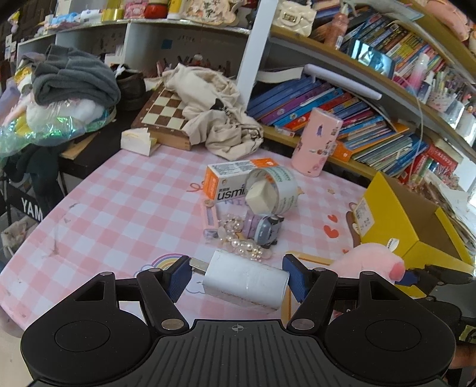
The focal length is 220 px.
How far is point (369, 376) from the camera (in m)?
0.035
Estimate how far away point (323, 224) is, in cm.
41.3
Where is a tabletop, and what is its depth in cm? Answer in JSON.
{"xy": [125, 214], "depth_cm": 30.4}
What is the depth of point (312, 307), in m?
0.070
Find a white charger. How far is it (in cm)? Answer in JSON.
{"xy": [245, 280], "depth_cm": 12.5}
